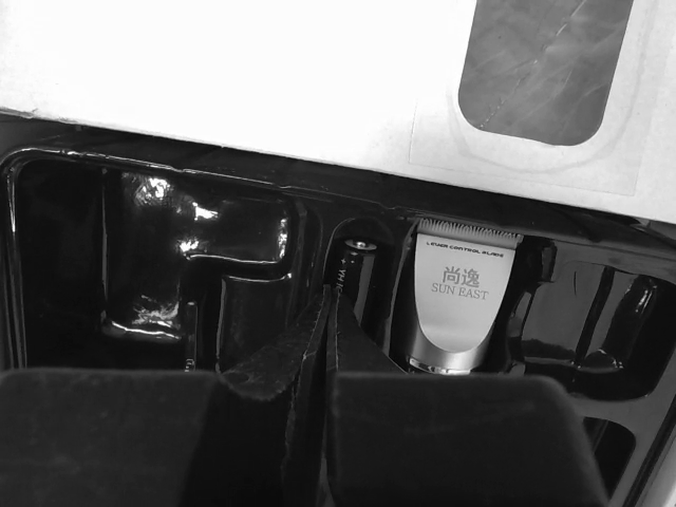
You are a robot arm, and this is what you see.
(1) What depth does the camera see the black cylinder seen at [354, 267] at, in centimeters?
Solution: 14.7
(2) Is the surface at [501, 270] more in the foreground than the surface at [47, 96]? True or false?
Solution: false
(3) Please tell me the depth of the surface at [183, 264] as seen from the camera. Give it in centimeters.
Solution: 18.2
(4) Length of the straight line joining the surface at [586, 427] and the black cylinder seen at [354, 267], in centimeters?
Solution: 12.2
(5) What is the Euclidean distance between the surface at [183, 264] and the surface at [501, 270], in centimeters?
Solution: 13.3
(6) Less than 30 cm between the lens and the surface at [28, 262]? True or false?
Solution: true
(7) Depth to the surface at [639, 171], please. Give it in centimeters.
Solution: 12.6
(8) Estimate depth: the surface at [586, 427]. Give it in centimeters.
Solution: 17.3
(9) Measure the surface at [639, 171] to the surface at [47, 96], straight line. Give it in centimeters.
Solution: 17.7
